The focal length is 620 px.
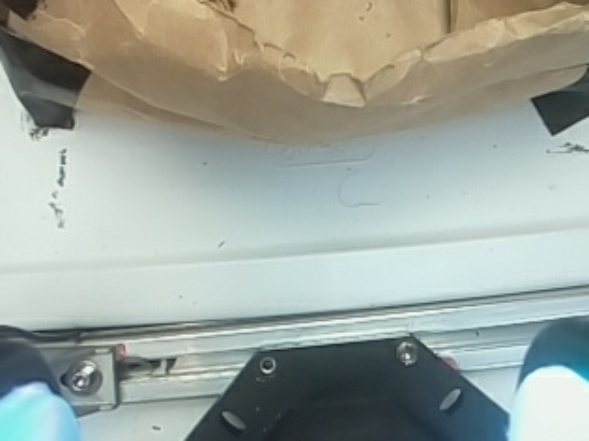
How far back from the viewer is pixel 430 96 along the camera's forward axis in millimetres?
164

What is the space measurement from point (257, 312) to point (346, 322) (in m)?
0.041

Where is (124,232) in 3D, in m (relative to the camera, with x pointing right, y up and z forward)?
(-0.078, -0.006, 0.282)

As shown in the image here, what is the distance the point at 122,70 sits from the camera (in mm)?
175

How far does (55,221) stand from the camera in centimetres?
28.2

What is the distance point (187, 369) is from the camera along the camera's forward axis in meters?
0.284

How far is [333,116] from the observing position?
0.161 m

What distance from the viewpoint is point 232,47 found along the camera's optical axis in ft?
0.509

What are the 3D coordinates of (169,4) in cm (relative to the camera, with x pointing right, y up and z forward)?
(-3.3, 5.6, 15.6)

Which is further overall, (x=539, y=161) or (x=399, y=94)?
(x=539, y=161)

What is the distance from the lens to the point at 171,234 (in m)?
0.283

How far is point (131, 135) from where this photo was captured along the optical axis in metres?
0.281

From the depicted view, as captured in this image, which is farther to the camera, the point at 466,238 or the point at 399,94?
the point at 466,238

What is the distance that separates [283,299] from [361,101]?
0.484 feet

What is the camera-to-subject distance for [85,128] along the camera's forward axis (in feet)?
0.921

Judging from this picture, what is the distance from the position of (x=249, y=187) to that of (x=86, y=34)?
0.126m

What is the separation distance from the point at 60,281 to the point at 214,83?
0.162 m

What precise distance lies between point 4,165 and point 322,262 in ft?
0.508

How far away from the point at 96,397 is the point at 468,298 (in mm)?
174

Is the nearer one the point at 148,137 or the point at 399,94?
the point at 399,94

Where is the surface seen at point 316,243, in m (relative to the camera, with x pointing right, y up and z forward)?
(0.010, -0.011, 0.285)
